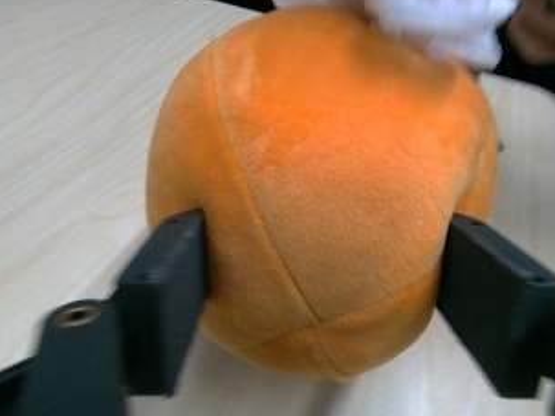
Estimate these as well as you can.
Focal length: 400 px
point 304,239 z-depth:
3.2in
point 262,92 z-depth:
3.3in
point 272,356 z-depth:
3.6in
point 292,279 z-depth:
3.2in
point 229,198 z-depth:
3.3in
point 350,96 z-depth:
3.3in
